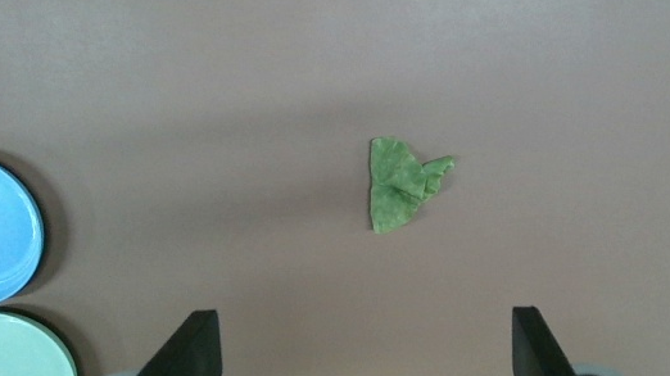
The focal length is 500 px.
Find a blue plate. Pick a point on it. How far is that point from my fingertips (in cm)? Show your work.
Where the fingertips would meet: at (368, 315), depth: about 16.4 cm
Blue plate: at (14, 218), depth: about 59.9 cm
Forward = object depth - fingertip depth = 59.9 - 16.4 = 43.5 cm
Right of the fingertips: about -45.9 cm
Down from the fingertips: about 4.3 cm
Total distance = sqrt(forward^2 + right^2 + down^2) = sqrt(43.5^2 + (-45.9)^2 + 4.3^2) = 63.4 cm
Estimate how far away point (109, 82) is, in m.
0.59
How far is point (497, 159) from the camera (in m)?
0.60
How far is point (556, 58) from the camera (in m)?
0.58
